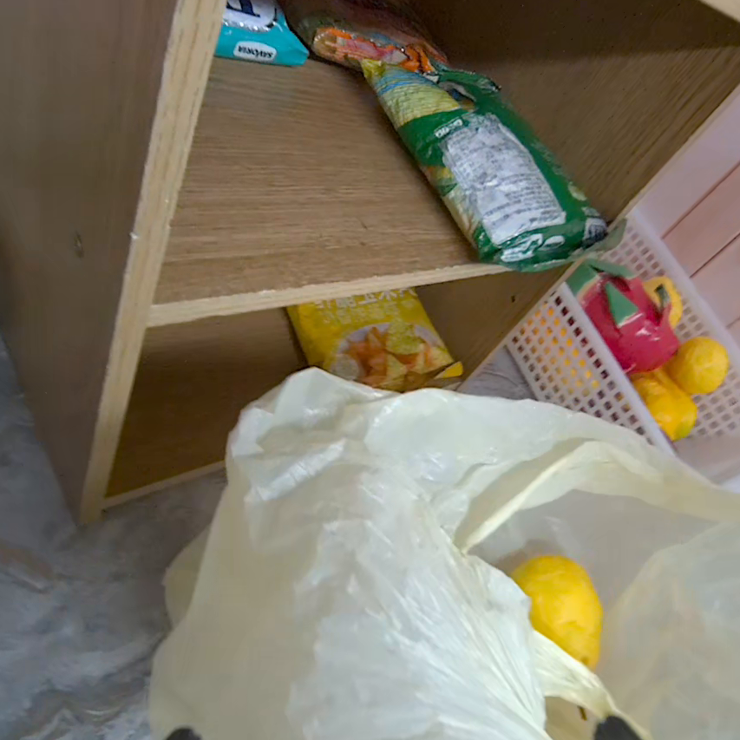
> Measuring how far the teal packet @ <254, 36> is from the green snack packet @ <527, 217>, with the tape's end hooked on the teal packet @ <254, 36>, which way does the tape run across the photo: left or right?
right
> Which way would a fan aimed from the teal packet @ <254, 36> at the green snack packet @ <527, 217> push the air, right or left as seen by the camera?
right
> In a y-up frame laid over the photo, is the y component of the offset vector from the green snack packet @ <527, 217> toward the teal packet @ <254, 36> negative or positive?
positive
